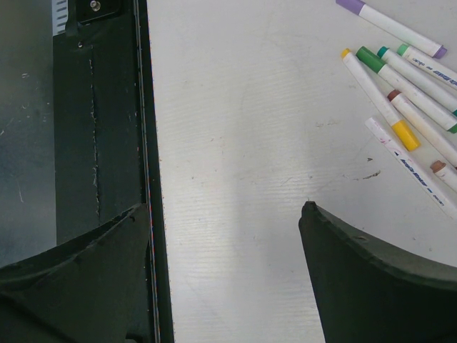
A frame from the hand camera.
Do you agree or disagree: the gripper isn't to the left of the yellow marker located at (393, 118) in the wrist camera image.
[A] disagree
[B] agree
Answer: A
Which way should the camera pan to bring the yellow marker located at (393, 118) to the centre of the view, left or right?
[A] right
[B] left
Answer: A
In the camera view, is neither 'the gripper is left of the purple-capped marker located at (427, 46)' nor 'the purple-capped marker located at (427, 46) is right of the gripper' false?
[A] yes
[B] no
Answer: A
